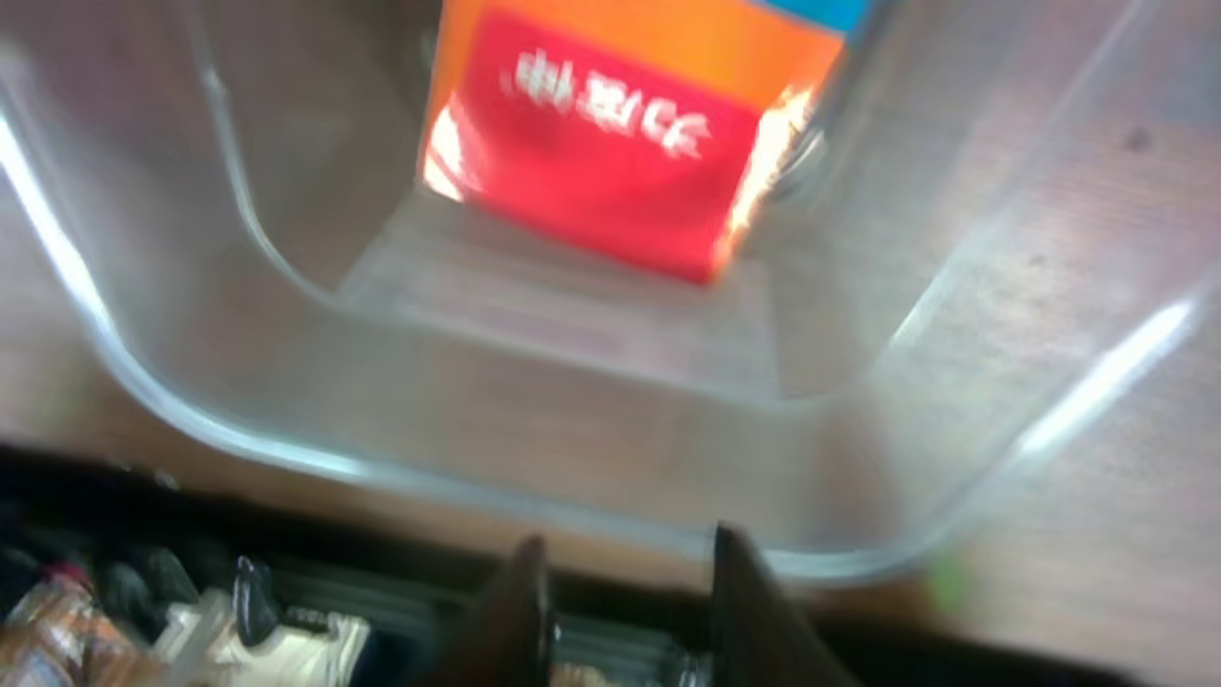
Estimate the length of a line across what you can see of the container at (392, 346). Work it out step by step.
Physical span ~ 37.0 cm
Edge pixels: (69, 290), (1208, 290)
Span in pixels = 1208 - 69 = 1139 px
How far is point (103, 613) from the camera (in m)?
0.32
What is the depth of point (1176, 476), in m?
0.21
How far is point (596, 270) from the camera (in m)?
0.19
